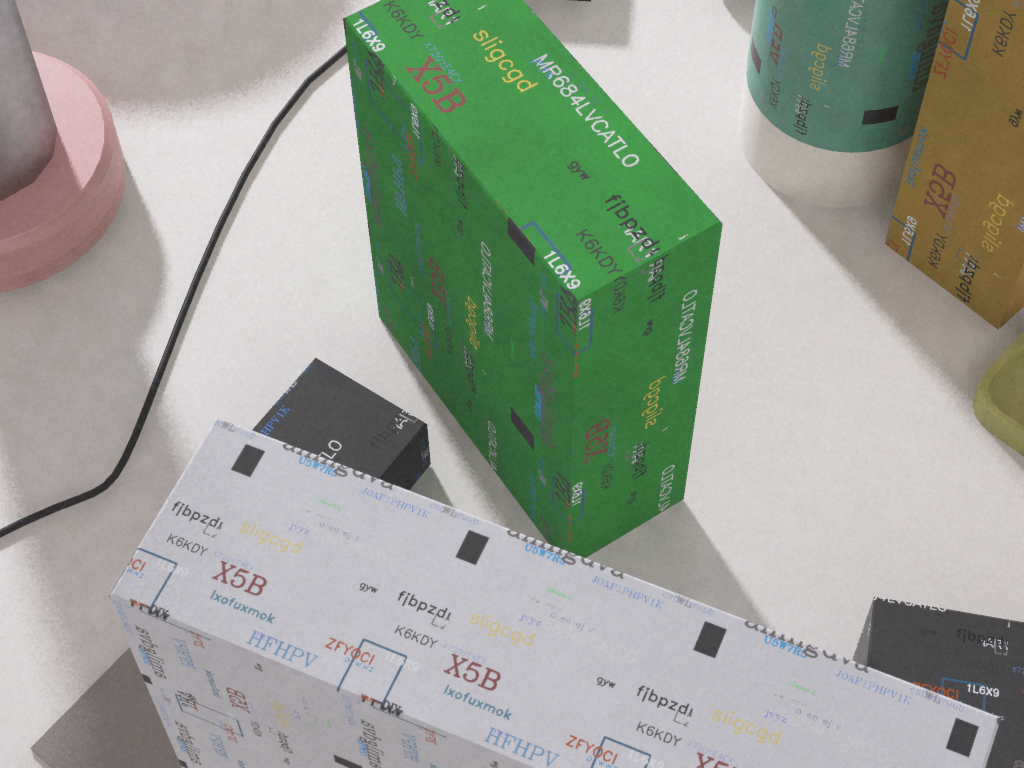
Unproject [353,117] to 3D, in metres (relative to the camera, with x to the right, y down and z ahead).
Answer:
(-0.075, -0.126, 0.902)

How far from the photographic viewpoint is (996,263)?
806mm

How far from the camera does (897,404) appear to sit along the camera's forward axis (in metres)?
0.816

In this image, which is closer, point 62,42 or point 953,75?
point 953,75

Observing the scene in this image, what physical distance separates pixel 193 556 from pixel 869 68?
1.482 ft

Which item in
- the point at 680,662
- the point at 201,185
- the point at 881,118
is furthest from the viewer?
the point at 201,185

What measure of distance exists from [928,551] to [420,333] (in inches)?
8.93

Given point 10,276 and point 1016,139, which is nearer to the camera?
point 1016,139

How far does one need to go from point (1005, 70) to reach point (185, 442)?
366 millimetres

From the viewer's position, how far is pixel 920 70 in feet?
2.627

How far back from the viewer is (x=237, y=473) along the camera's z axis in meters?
0.446

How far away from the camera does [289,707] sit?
1.446 feet

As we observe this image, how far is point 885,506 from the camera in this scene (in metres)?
0.790

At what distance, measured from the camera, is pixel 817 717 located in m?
0.413

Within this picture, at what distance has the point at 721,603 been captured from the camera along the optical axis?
2.517 ft

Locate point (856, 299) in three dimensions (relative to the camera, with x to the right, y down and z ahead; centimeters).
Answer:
(15.2, -3.7, 84.5)

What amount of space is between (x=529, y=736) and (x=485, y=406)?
35.9 centimetres

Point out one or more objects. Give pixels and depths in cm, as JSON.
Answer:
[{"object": "box", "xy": [533, 259], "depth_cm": 62.9}]
